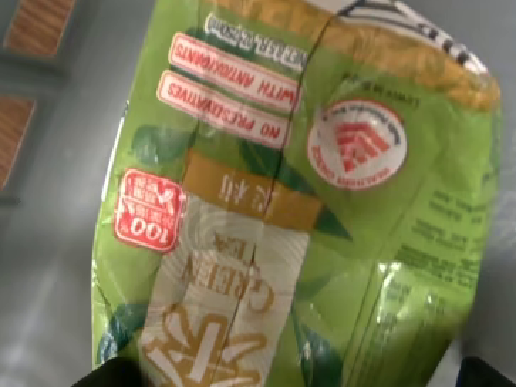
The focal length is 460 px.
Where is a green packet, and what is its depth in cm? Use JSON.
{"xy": [292, 228], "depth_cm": 7.8}
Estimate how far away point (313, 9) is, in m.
0.07
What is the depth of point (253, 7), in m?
0.07
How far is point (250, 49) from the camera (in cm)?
7.1
